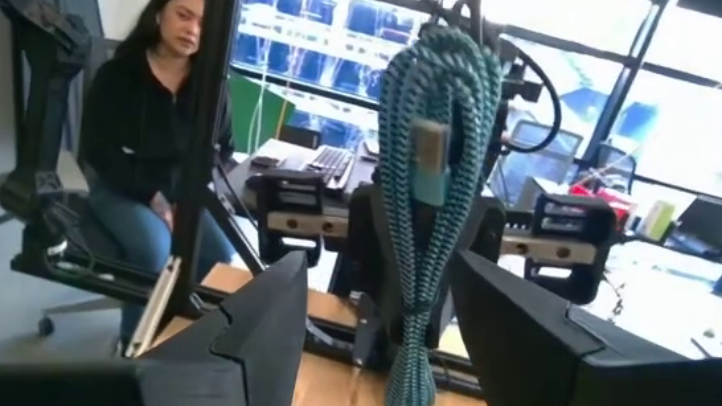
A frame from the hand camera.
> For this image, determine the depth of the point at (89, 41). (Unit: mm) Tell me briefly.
The distance from the camera to the point at (89, 41) is 625 millimeters.
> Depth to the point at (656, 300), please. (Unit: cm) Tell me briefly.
The point at (656, 300) has a depth from the camera of 356.5 centimeters.
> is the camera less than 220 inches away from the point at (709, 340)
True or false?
True.
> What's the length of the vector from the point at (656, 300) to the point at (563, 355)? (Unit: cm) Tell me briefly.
As the crow flies, the point at (656, 300) to the point at (563, 355) is 429.8 centimeters.
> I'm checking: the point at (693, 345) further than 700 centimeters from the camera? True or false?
False.
